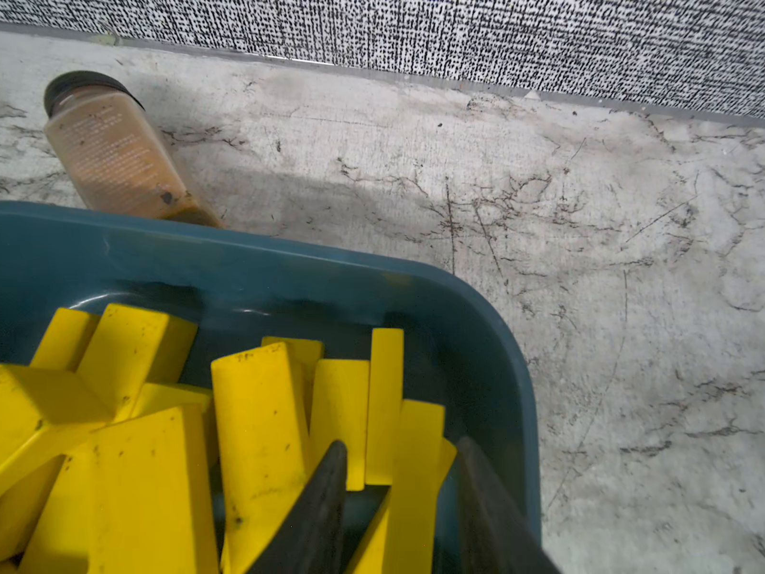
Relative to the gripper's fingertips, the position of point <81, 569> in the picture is lower.
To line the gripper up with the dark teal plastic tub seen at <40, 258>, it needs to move 6.2 inches left.
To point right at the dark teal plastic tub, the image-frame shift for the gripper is up.
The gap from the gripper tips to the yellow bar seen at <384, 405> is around 1.9 inches.
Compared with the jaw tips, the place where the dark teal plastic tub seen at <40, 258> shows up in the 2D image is higher.
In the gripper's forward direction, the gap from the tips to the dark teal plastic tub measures 2.5 inches.
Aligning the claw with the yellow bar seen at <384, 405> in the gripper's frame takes 0.4 inches left and 0.9 inches down.
